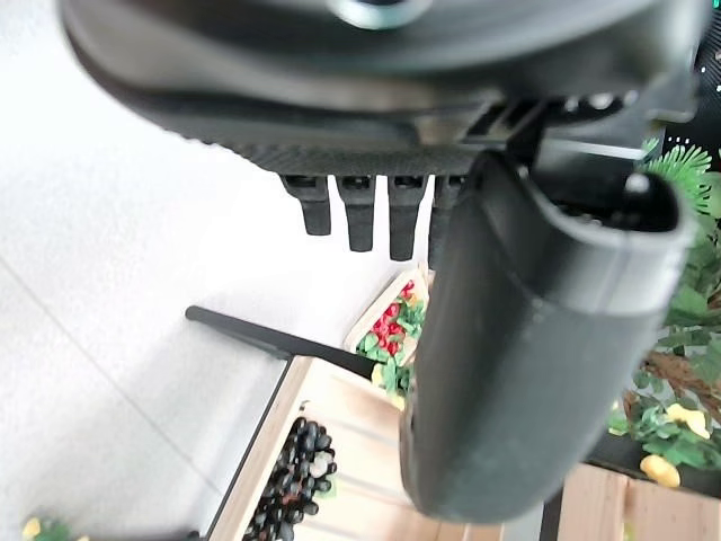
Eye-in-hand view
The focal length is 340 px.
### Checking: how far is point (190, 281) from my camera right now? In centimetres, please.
Looks like 70.9 centimetres.

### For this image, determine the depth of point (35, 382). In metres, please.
Estimated at 0.517 metres.

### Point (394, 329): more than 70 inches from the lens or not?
No

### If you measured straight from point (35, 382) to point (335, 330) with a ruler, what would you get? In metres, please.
About 0.738 metres, straight-line.

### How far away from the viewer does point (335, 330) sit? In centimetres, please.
Maybe 114.7 centimetres.

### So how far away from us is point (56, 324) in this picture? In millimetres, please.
Roughly 533 millimetres from the viewpoint.

